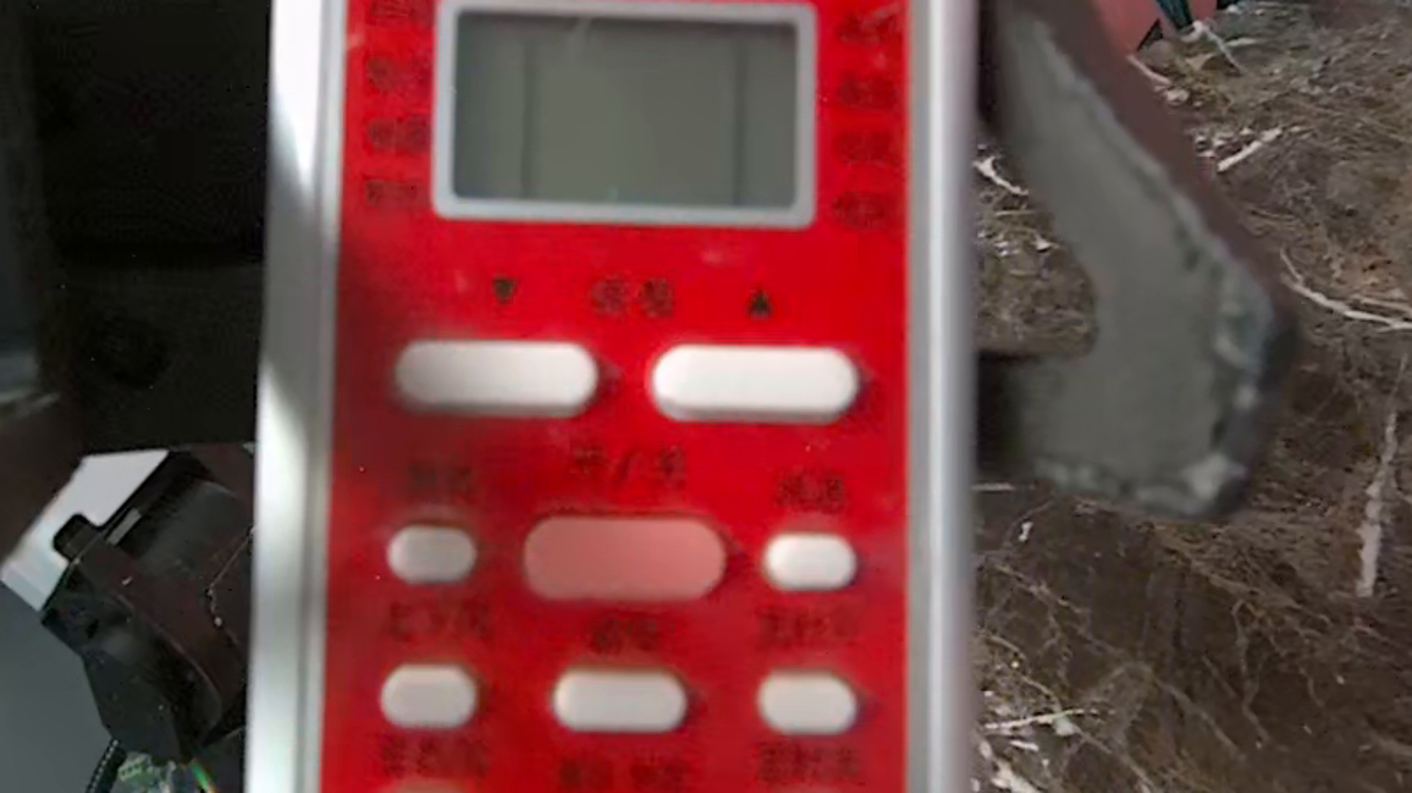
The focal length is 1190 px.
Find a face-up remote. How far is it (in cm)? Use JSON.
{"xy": [611, 563], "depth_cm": 8.4}
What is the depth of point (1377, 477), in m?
0.41
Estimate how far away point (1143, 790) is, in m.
0.36
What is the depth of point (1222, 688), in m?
0.37
